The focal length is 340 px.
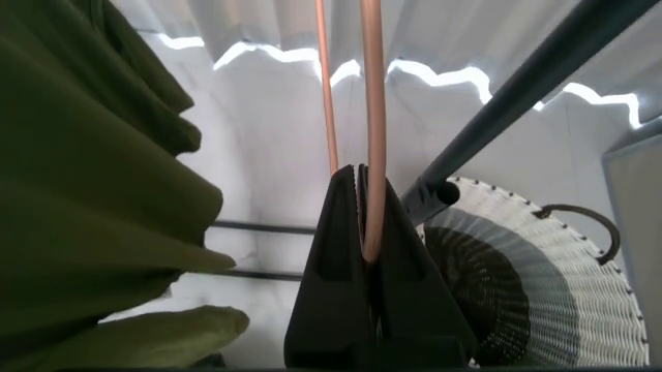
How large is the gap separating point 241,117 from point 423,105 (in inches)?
25.72

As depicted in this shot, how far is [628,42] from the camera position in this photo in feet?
3.338

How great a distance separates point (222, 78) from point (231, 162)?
337 mm

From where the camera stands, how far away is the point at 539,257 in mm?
775

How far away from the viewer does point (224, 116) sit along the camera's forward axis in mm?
1164

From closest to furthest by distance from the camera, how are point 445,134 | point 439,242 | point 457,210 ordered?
point 457,210, point 439,242, point 445,134

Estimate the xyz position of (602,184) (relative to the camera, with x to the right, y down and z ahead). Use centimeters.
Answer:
(98.6, 0.7, 119.1)

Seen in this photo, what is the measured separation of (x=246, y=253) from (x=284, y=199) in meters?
0.205

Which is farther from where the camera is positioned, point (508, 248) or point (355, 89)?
point (355, 89)

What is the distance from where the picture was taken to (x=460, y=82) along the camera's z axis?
4.120ft

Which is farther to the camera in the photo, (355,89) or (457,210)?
(355,89)

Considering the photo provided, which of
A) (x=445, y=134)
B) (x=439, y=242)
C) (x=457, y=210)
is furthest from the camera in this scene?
(x=445, y=134)

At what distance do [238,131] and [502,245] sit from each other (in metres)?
0.879

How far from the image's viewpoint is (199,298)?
0.981m

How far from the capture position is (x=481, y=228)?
829 millimetres

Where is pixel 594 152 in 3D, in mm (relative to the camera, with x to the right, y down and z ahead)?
(986, -112, 1230)

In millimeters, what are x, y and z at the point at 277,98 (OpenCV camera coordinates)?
(-186, -303, 1200)

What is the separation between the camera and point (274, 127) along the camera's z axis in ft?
3.814

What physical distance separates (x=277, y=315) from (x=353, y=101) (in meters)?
0.758

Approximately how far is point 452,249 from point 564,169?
585 mm

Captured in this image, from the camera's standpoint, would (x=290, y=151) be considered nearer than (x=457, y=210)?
No

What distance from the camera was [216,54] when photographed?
3.930ft

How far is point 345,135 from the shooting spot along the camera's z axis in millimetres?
1162
